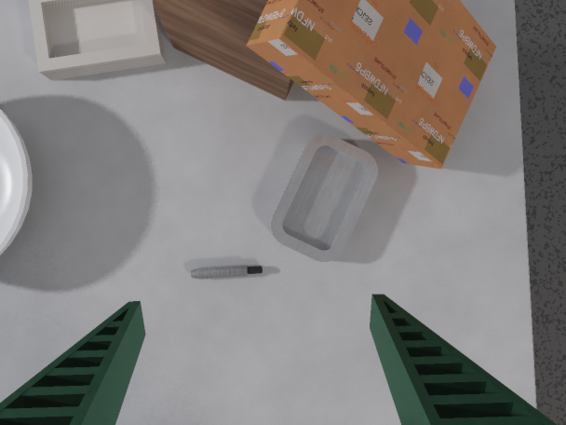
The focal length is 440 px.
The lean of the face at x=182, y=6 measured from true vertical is 90°.
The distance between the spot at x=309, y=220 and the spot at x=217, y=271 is 7.6 centimeters.
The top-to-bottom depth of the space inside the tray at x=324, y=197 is 0.8 centimeters.
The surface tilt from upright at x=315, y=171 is 90°.
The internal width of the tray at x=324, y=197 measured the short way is 3.9 centimeters.
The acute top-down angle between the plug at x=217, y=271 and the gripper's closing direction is 2°.
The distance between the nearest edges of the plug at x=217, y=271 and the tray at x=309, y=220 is 2.2 centimeters.
